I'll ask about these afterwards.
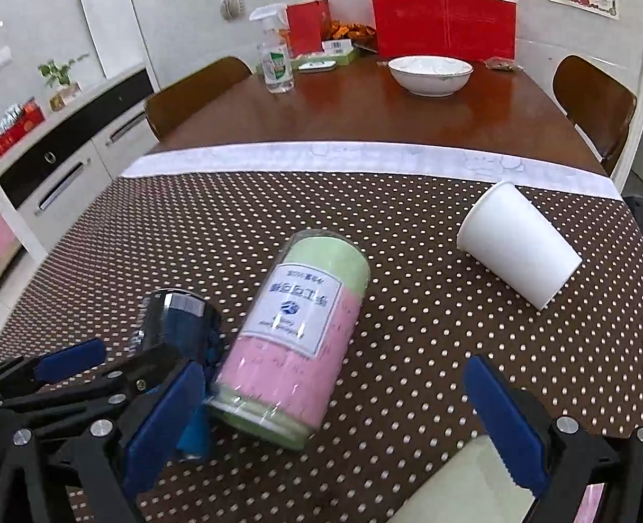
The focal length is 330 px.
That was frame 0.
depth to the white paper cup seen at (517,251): 20.3 cm
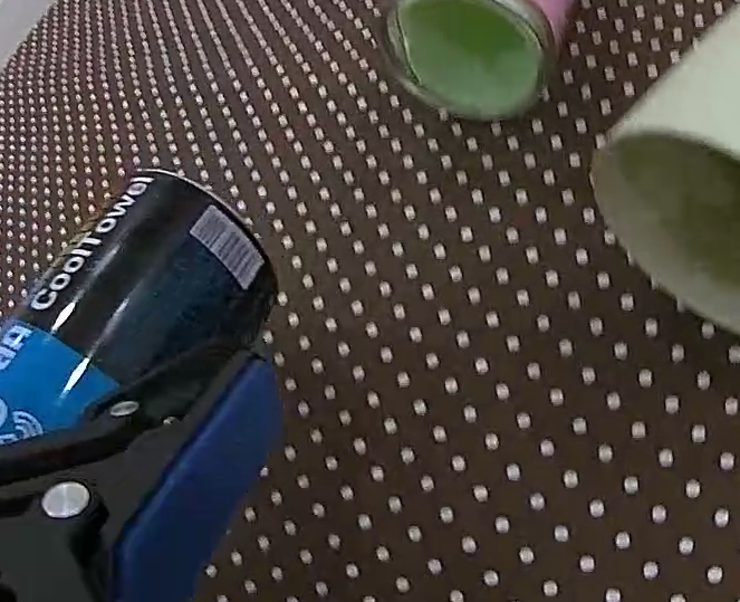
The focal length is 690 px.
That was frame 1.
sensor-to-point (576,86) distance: 25.1 cm
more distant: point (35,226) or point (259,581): point (35,226)
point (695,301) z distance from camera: 18.7 cm
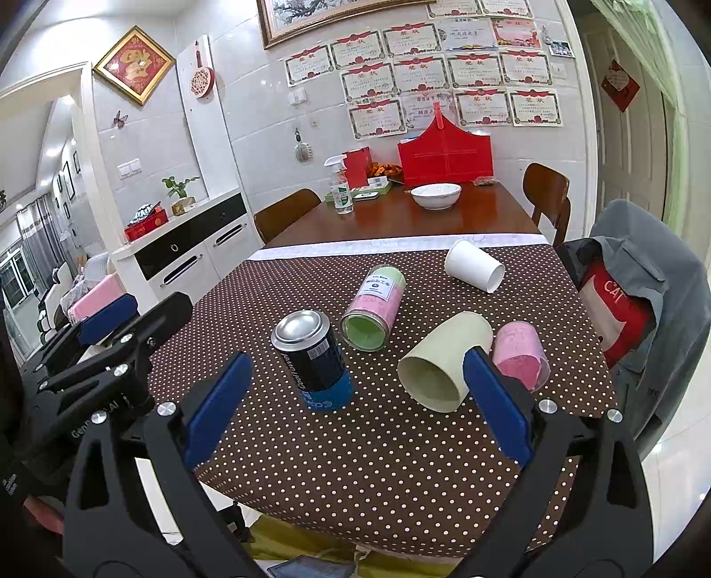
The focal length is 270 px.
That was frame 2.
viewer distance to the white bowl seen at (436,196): 78.4 cm
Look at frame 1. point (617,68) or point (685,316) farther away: point (617,68)
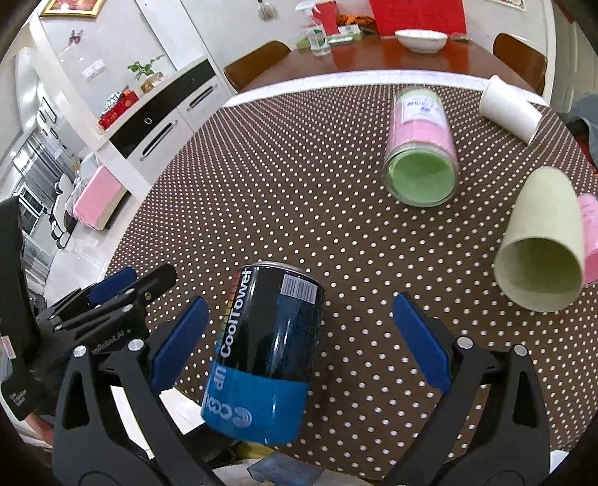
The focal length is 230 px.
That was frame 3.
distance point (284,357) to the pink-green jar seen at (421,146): 17.0 cm
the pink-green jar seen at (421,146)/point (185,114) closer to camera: the pink-green jar seen at (421,146)
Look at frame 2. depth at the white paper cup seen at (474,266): 41.3 cm
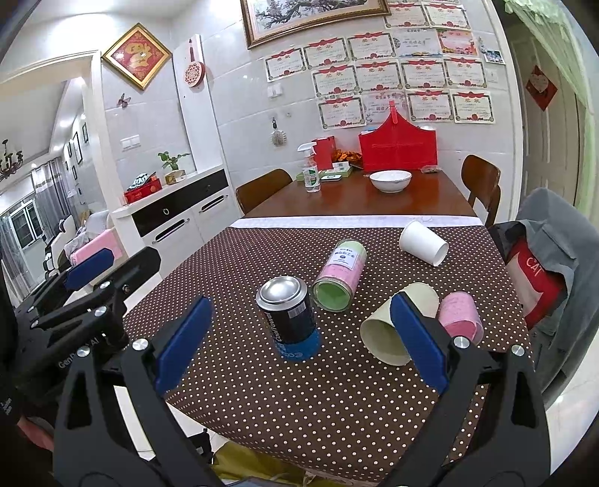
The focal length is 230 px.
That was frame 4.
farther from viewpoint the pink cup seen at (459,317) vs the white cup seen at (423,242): the white cup
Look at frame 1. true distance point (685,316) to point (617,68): 11.2 cm
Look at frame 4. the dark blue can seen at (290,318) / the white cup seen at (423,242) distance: 29.8 cm
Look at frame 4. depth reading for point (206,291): 48.4 cm
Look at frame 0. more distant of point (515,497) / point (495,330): point (495,330)
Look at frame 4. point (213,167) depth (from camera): 163.4 cm
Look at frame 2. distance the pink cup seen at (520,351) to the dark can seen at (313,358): 20.8 cm
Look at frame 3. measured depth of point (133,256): 30.4 cm
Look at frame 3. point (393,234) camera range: 19.0 cm
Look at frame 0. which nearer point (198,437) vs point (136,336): point (198,437)
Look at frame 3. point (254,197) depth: 27.6 cm
